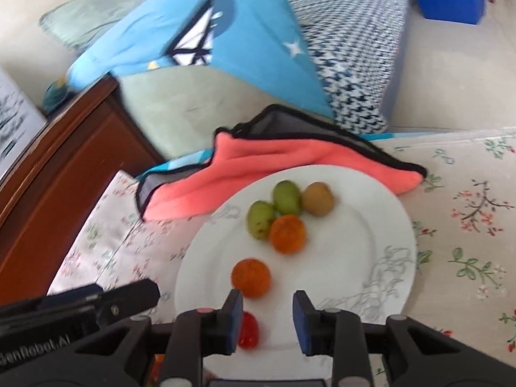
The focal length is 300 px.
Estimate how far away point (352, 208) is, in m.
0.243
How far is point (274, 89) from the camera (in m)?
0.316
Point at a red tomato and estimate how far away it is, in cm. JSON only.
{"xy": [249, 333], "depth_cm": 19.9}
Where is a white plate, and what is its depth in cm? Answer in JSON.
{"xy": [355, 263], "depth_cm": 21.5}
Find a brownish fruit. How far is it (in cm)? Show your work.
Position in the image: (317, 199)
Edges: (310, 185), (324, 215)
Size in pixels = √((324 − 310)² + (215 − 185)²) = 33 px
True size ≈ 2.8 cm
Depth = focal length × true size ÷ size in pixels = 300 × 2.8 ÷ 33 = 25.5 cm
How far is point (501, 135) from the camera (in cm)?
22.1
